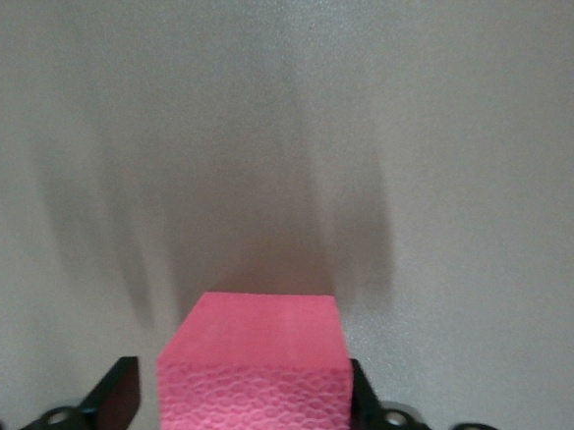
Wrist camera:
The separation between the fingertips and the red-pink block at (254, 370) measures 2in.
